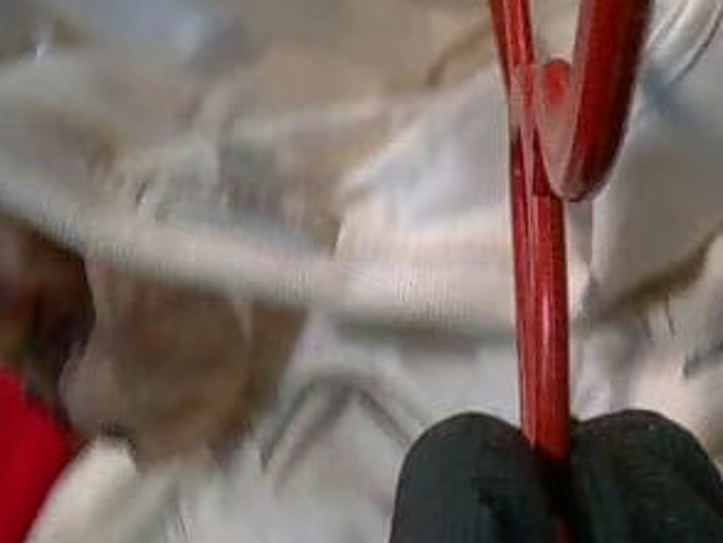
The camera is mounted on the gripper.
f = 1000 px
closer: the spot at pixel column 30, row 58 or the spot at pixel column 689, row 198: The spot at pixel column 689, row 198.
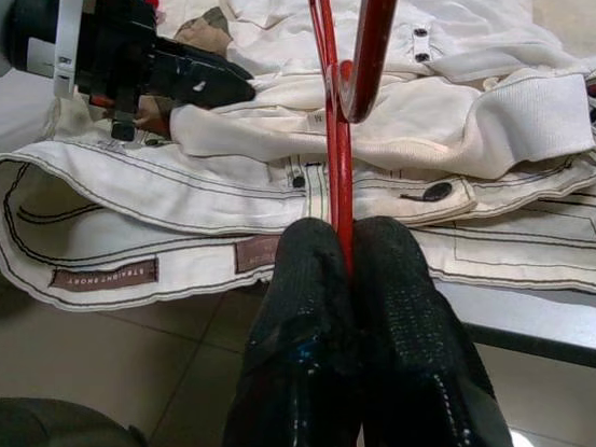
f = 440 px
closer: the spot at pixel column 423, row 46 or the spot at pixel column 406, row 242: The spot at pixel column 406, row 242.
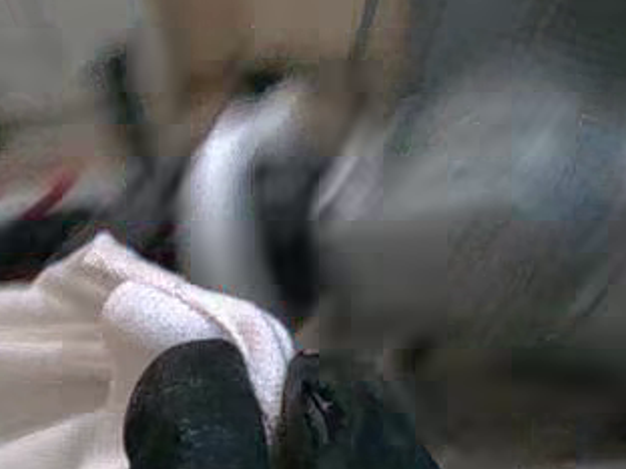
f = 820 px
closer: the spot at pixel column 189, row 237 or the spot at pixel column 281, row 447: The spot at pixel column 281, row 447.
